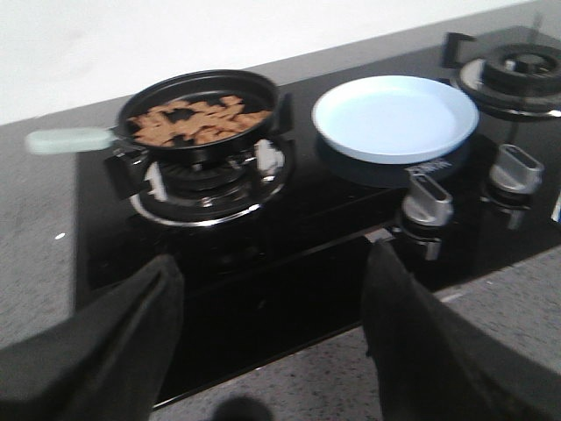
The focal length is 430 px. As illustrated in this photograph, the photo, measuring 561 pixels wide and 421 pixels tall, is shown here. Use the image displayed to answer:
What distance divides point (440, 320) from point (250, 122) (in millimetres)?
370

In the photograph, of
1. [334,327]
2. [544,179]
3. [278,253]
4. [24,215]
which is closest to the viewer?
[334,327]

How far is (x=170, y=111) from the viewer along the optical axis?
47.9cm

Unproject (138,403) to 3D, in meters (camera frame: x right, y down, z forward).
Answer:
(-0.030, 0.045, 0.092)

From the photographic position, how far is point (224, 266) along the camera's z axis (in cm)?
38.3

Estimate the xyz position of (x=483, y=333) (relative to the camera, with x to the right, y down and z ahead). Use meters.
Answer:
(0.037, 0.026, 0.079)

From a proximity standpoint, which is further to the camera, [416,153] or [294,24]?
[294,24]

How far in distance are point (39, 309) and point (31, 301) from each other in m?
0.015

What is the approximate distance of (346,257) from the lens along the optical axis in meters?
0.376

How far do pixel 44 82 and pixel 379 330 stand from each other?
26.48 inches

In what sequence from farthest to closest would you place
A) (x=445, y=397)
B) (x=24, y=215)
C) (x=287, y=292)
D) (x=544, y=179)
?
(x=24, y=215) > (x=544, y=179) > (x=287, y=292) > (x=445, y=397)

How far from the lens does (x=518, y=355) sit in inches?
2.87

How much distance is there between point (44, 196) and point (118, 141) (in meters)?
0.172

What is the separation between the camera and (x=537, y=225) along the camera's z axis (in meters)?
0.379

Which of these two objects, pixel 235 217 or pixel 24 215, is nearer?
pixel 235 217

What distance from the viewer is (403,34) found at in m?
0.769

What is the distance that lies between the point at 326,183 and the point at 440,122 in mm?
165

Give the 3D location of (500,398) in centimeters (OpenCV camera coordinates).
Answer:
(3.2, 3.1, 6.4)

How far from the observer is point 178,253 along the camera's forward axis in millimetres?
401

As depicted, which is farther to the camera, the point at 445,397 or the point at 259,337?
the point at 259,337

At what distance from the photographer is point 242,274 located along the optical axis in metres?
0.374

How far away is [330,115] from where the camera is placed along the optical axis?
0.538m
